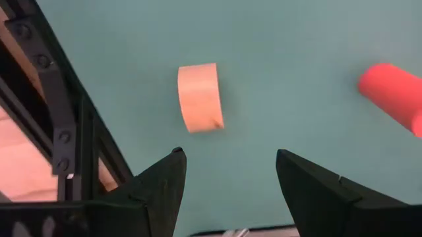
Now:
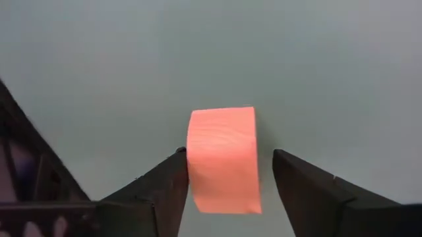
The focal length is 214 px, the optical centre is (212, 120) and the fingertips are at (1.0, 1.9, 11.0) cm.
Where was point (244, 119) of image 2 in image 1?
[210, 73]
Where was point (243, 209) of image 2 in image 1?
[213, 124]
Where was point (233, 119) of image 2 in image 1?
[205, 70]
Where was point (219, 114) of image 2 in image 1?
[197, 68]
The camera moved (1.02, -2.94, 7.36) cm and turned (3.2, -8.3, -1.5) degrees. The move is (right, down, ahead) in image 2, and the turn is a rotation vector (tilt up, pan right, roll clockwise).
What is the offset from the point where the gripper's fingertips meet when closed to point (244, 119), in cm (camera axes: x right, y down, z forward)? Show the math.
In image 1: (210, 73)
Lens distortion: small
With the camera's turn undone = (210, 73) rotated by (-3.2, 8.3, 1.5) degrees = (242, 85)
Parallax in y = 85 - 119 = -34 px
Pixels from centre = 85 - 120 = -35 px
Depth = (focal length * move down - pixels from centre * move ahead) / parallax = (214 * (-2.94) - (-35) * 7.36) / (-34) = (-629.16 - (-257.6)) / (-34) = -371.56 / (-34) = 10.9 cm
Right of the camera = (x - centre x) * depth / focal length = (244 - 212) * 10.9 / 214 = 1.6 cm
Down from the camera = (y - centre y) * depth / focal length = (119 - 120) * 10.9 / 214 = -0.1 cm
From the fingertips = (right, down, depth) - fingertips = (1.6, -0.1, 10.9) - (1.0, 1.9, 11.0) = (0.6, -2.0, -0.1) cm
If I closed now, would that point be between the fingertips? no
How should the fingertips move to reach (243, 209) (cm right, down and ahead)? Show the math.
In image 1: (213, 124)
Lens distortion: small
With the camera's turn undone = (213, 124) rotated by (-3.2, 8.3, 1.5) degrees = (244, 137)
Parallax in y = 137 - 209 = -72 px
Pixels from centre = 137 - 120 = 17 px
Depth = (focal length * move down - pixels from centre * move ahead) / parallax = (214 * (-2.94) - 17 * 7.36) / (-72) = (-629.16 - 125.12) / (-72) = -754.28 / (-72) = 10.5 cm
Right of the camera = (x - centre x) * depth / focal length = (243 - 212) * 10.5 / 214 = 1.5 cm
Down from the camera = (y - centre y) * depth / focal length = (209 - 120) * 10.5 / 214 = 4.4 cm
From the fingertips = (right, down, depth) - fingertips = (1.5, 4.4, 10.5) - (1.0, 1.9, 11.0) = (0.5, 2.5, -0.5) cm
If I closed now, would that point be between the fingertips? no
